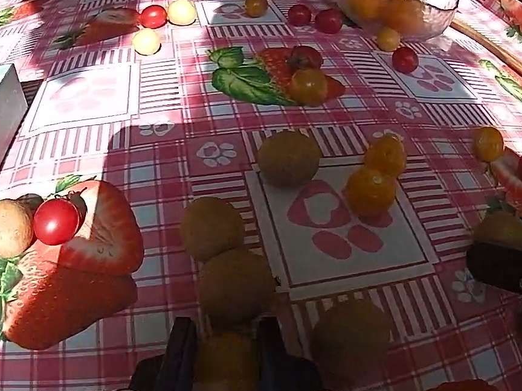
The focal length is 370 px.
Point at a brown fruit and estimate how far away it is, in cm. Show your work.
Pixel: (238, 285)
Edges: (200, 302), (271, 270)
Size in the image = sqrt((271 - 200)^2 + (302 - 270)^2) = 78 px
Physical size ≈ 2.5 cm
Depth = focal length * physical size / size in the image = 370 * 2.5 / 78 = 11.9 cm
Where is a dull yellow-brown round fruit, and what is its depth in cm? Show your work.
Pixel: (211, 227)
Edges: (181, 238), (239, 213)
Size in the image = sqrt((239 - 181)^2 + (238 - 213)^2) = 63 px
Physical size ≈ 2.3 cm
Depth = focal length * physical size / size in the image = 370 * 2.3 / 63 = 13.5 cm
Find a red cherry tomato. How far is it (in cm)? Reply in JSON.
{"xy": [57, 222], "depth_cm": 14.0}
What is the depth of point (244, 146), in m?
0.184
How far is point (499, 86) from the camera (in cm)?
24.2
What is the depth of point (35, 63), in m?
0.250
